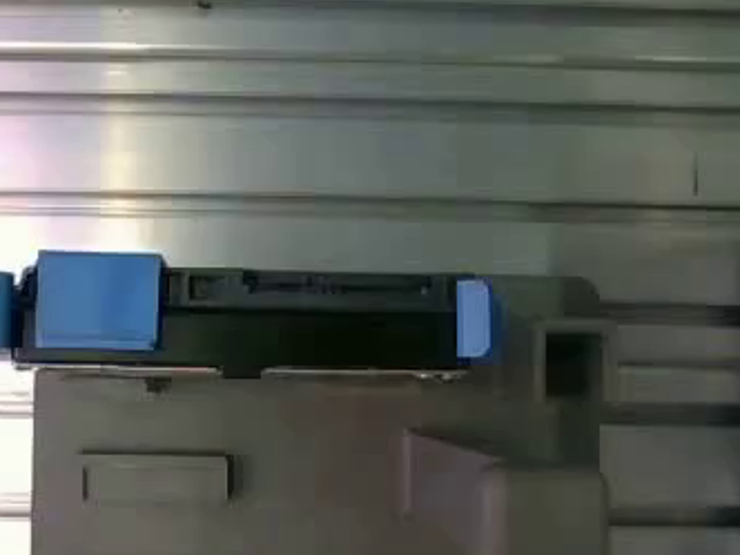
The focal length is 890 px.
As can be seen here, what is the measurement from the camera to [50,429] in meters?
0.321

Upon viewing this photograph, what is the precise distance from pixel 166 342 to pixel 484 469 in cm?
8.2

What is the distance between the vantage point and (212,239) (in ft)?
1.139

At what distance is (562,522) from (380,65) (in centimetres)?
21.6

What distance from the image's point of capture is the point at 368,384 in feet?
1.119

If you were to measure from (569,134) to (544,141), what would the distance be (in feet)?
0.034

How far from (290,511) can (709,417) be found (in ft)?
0.561

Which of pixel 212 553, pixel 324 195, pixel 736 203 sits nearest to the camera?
pixel 212 553

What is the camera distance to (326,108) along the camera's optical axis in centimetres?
36.1

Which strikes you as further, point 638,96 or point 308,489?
point 638,96

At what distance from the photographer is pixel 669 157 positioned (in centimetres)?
37.8

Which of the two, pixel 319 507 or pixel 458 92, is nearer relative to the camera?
pixel 319 507

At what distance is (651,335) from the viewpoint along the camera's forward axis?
0.369 meters

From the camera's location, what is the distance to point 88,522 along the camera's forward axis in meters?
0.319

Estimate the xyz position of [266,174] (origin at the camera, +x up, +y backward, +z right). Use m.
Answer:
(0.040, -0.353, -0.042)

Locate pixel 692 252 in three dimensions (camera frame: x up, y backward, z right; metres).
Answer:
(0.009, -0.375, 0.126)

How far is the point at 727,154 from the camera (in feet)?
1.251

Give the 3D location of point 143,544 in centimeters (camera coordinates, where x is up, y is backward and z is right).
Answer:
(-10.1, -32.1, -8.5)

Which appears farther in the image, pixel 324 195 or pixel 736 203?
pixel 736 203

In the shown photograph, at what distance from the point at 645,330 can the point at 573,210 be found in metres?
0.055

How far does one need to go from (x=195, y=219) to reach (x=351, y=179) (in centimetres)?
6.4

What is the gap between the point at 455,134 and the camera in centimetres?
36.6

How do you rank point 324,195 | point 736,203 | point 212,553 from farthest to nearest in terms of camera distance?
point 736,203
point 324,195
point 212,553
